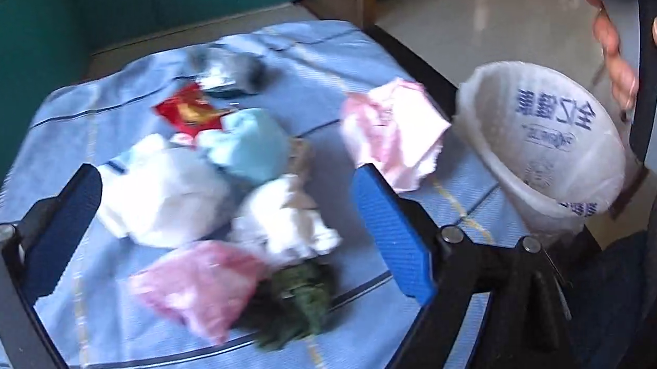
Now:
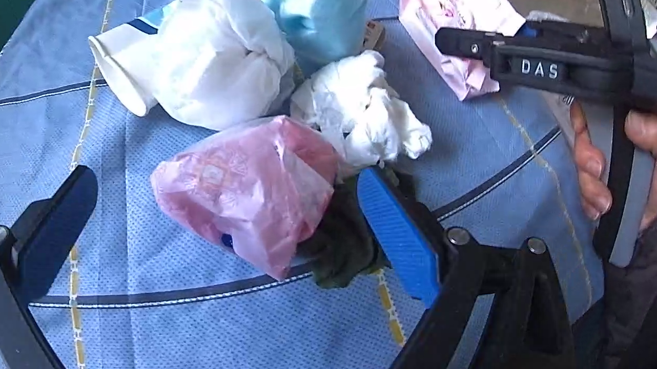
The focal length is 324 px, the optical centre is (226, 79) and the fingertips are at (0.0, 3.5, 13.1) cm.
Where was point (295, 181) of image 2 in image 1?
[219, 283]
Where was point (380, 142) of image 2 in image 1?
[292, 247]
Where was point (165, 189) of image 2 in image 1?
[136, 291]
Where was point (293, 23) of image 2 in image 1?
[219, 167]
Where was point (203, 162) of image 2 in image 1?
[155, 275]
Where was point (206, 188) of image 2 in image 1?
[159, 290]
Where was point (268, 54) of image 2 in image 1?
[202, 193]
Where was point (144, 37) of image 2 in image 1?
[118, 178]
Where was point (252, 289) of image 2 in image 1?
[211, 354]
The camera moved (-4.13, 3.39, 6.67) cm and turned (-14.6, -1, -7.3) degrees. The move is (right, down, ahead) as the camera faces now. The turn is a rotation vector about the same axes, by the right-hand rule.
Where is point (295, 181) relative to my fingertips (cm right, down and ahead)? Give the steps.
In image 1: (219, 283)
Lens distortion: too large to triangulate
Depth ≈ 12.2 cm
Right of the camera ≈ 2.8 cm
Down from the camera ≈ 4.1 cm
Offset = (right, down, depth) - fingertips = (2.8, 4.1, 12.2) - (0.0, 3.5, 13.1) = (2.8, 0.6, -0.9) cm
Between the fingers? maybe
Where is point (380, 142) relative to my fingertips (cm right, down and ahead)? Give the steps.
In image 1: (292, 247)
Lens distortion: too large to triangulate
Depth ≈ 14.7 cm
Right of the camera ≈ 7.7 cm
Down from the camera ≈ 3.2 cm
Offset = (right, down, depth) - fingertips = (7.7, 3.2, 14.7) - (0.0, 3.5, 13.1) = (7.7, -0.3, 1.6) cm
Between the fingers? no
